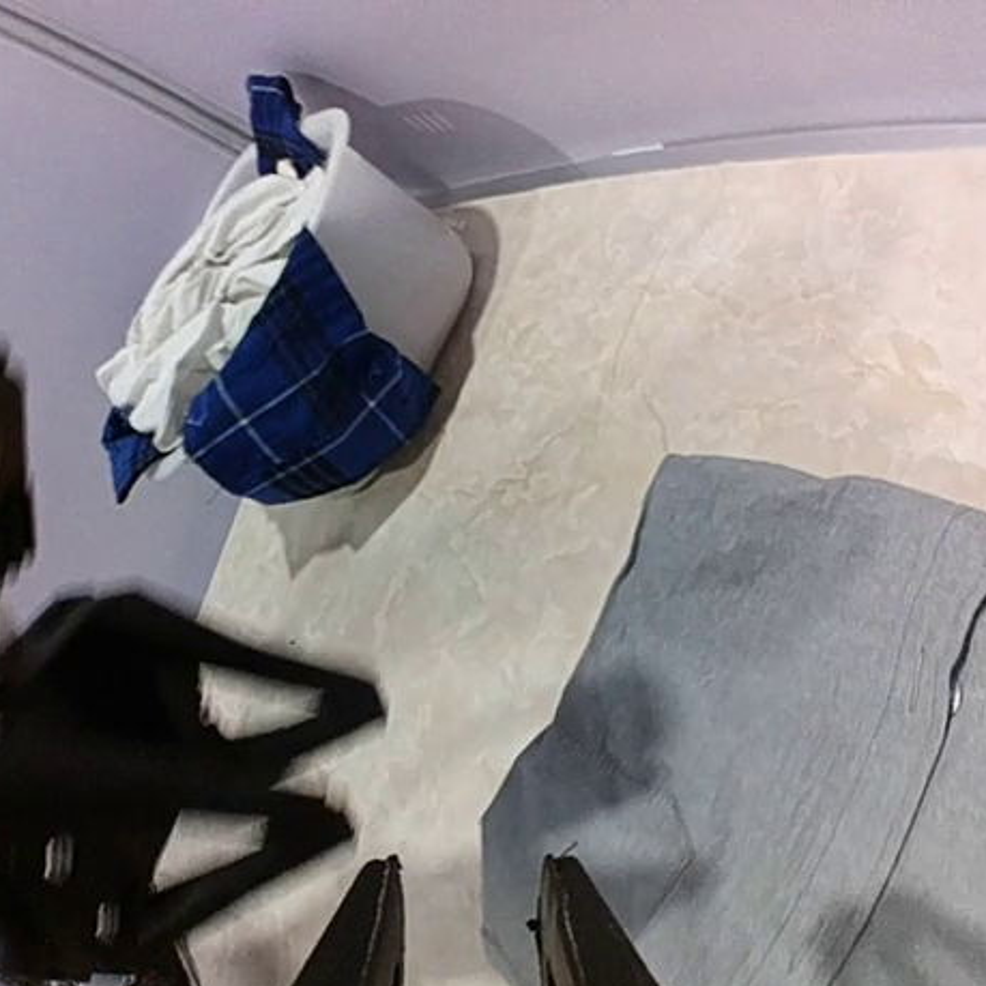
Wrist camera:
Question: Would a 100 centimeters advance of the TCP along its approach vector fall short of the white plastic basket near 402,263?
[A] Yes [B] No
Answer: B

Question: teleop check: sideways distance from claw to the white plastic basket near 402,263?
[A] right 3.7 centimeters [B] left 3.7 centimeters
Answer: B

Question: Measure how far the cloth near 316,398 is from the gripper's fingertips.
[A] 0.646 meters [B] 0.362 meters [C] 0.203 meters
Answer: B

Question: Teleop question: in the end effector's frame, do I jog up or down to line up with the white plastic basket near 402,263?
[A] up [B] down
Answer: A

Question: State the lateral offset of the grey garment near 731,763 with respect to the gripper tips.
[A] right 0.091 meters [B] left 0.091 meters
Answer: A

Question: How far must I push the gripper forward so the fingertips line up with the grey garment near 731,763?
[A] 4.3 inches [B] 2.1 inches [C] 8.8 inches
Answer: A

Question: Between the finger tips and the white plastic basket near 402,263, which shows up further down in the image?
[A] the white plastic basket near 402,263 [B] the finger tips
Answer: B

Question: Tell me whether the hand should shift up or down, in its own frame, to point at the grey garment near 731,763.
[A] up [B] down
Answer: B

